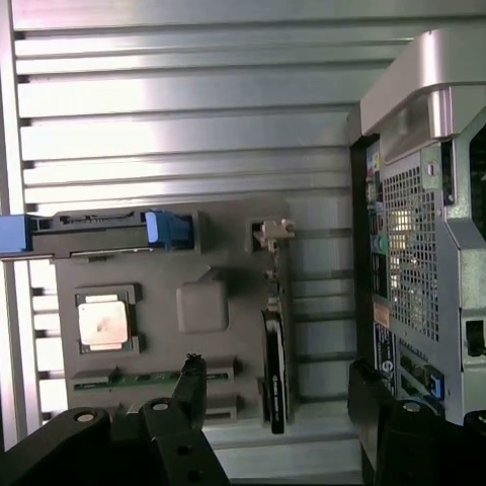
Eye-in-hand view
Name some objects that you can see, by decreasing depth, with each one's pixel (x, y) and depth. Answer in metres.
1. gray foam tray: [225, 235], 0.374 m
2. green ram module: [160, 378], 0.360 m
3. cpu processor: [105, 315], 0.357 m

